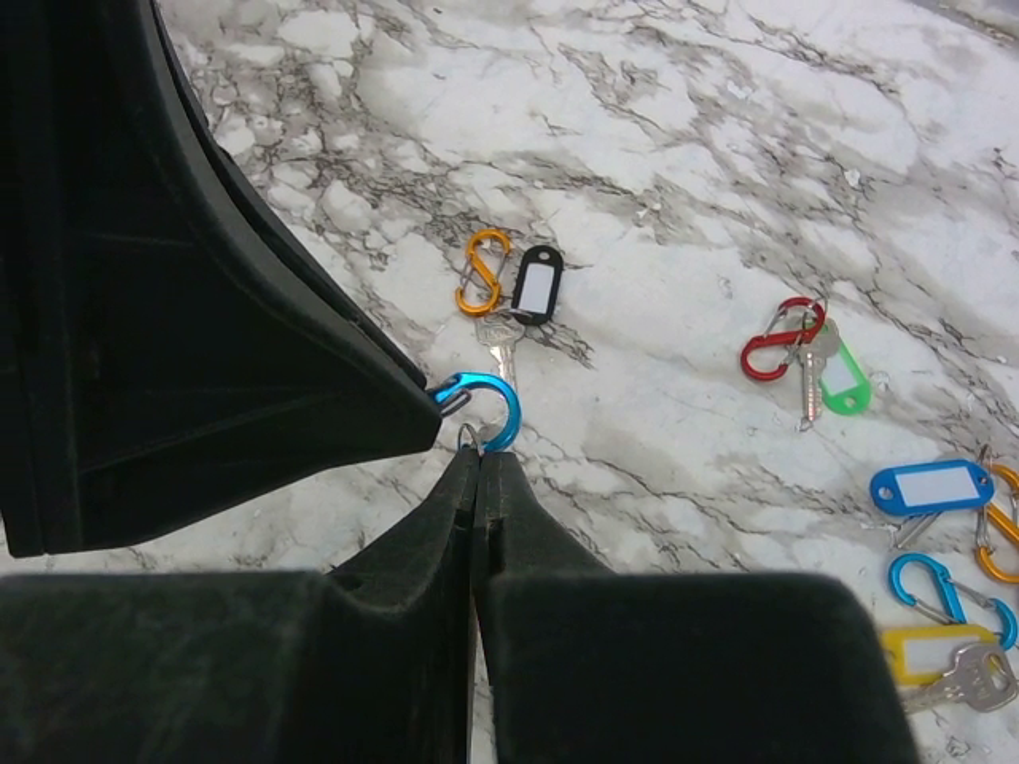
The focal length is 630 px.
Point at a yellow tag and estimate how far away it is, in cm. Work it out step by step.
Position in the image: (917, 651)
Edges: (937, 625), (940, 675)
Size in the image = √((940 − 937)² + (675 − 625)²) = 50 px
Real size ≈ 1.9 cm
Distance from the camera = focal length × real size ÷ size in the image = 630 × 1.9 ÷ 50 = 23.9 cm
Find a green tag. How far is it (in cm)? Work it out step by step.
Position in the image: (844, 382)
Edges: (826, 361), (859, 411)
Size in the image = √((859 − 826)² + (411 − 361)²) = 60 px
Real size ≈ 2.7 cm
Distance from the camera = focal length × real size ÷ size in the image = 630 × 2.7 ÷ 60 = 28.4 cm
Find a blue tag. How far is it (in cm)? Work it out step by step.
Position in the image: (957, 484)
Edges: (928, 464), (935, 513)
Size in the image = √((935 − 928)² + (513 − 464)²) = 49 px
Real size ≈ 2.2 cm
Distance from the camera = focal length × real size ÷ size in the image = 630 × 2.2 ÷ 49 = 28.3 cm
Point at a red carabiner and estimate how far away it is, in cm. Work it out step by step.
Position in the image: (798, 338)
Edges: (751, 376), (814, 299)
Size in the image = √((814 − 751)² + (376 − 299)²) = 99 px
Real size ≈ 4.9 cm
Distance from the camera = focal length × real size ÷ size in the image = 630 × 4.9 ÷ 99 = 31.2 cm
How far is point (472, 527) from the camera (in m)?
0.096
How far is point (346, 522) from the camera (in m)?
0.285
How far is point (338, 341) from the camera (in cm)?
11.9
